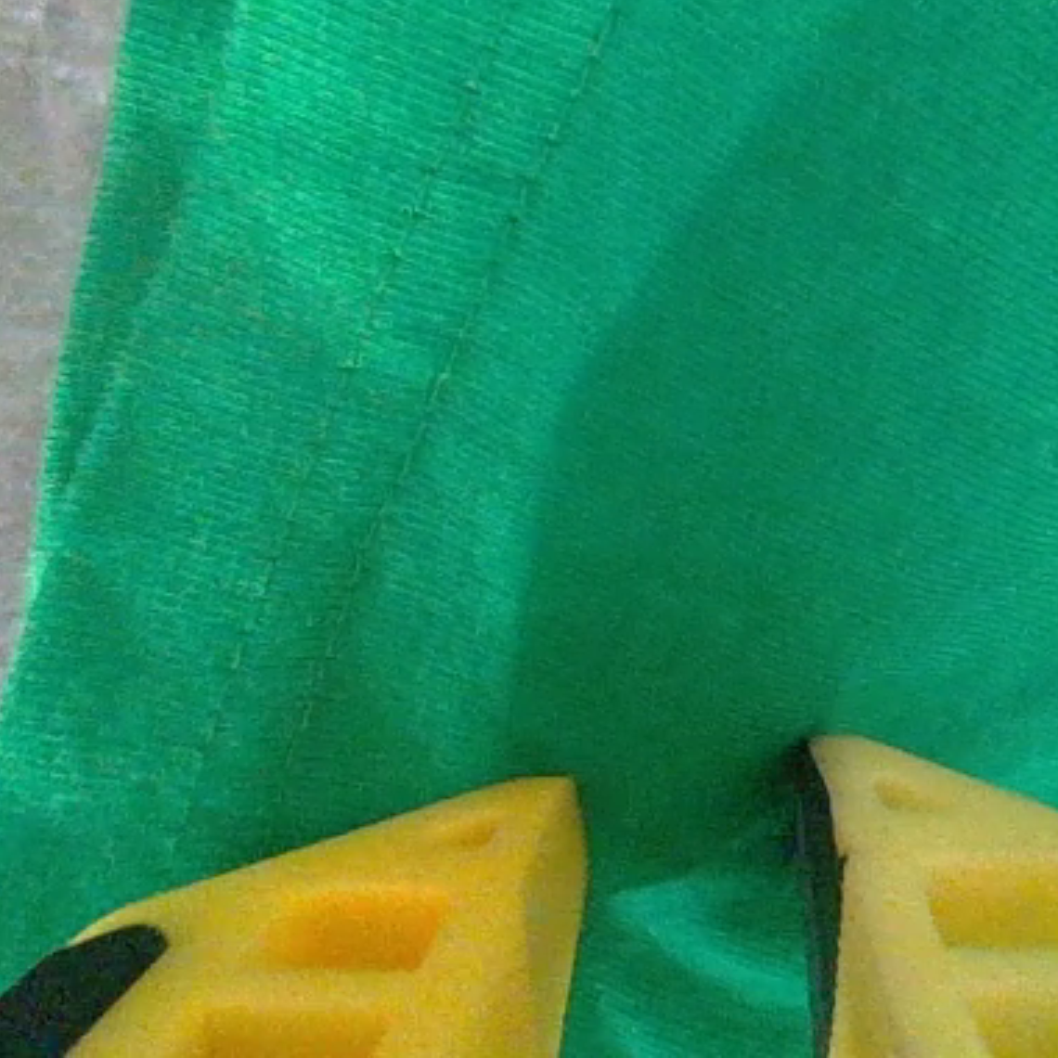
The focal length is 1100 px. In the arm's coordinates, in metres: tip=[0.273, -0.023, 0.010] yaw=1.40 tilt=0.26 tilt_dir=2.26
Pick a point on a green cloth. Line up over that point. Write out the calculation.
Green cloth: at (778, 229)
Spot straight below the gripper: (682, 797)
Gap right in the picture ~ 0.009 m
Gap up in the picture ~ 0.048 m
Picture right, in the arm's axes = (cos(yaw), sin(yaw)) = (cos(1.40), sin(1.40)) = (0.170, 0.985)
Picture up, in the arm's axes = (-sin(yaw), cos(yaw)) = (-0.985, 0.170)
Move = gap right * picture right + gap up * picture up = 0.009 * (0.170, 0.985) + 0.048 * (-0.985, 0.170) = (-0.046, 0.017) m
Goal = tip + move = (0.273, -0.023) + (-0.046, 0.017) = (0.227, -0.006) m
Length of the move = sqrt((-0.046)**2 + 0.017**2) = 0.049 m
Lined up before the move (within 0.02 m)? 0.049 >= 0.02, so no
